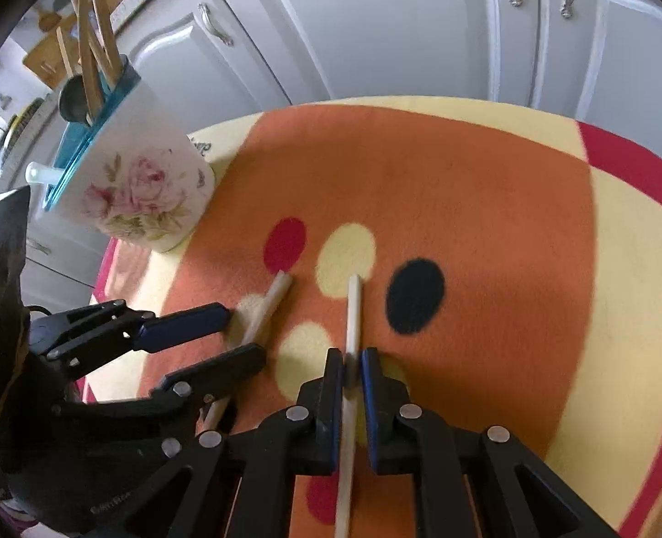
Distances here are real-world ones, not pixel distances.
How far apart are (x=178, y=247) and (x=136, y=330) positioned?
9.9cm

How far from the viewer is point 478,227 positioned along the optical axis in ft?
0.41

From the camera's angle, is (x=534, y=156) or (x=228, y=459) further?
(x=534, y=156)

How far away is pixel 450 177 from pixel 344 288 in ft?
0.28

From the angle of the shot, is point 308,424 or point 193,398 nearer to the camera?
point 308,424

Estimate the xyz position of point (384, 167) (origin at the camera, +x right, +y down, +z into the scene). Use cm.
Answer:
(3.1, -6.1, 15.8)

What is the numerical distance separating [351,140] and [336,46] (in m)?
0.32

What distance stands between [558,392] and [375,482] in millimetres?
93

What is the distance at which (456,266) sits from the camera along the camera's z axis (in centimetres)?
12.3

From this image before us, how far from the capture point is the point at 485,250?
12.0 centimetres

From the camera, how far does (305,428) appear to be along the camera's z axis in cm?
7.2

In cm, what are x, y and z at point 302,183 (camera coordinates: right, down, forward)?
(-1.9, -5.5, 17.6)

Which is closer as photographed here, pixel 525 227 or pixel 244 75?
pixel 525 227

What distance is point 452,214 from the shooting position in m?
0.13

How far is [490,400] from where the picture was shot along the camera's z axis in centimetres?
9.6

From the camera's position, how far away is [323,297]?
14.2cm

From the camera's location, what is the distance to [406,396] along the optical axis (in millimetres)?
85

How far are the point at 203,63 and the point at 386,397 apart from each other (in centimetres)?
61.6

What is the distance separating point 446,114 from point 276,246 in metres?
0.14

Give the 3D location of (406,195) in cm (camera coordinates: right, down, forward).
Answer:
(4.0, -4.0, 14.6)

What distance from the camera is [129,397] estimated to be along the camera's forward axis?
17.4cm

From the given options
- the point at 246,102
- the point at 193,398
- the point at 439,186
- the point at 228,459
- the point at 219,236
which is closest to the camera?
the point at 228,459

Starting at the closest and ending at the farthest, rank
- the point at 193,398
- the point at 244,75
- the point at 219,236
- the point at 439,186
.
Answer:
the point at 193,398 < the point at 439,186 < the point at 219,236 < the point at 244,75
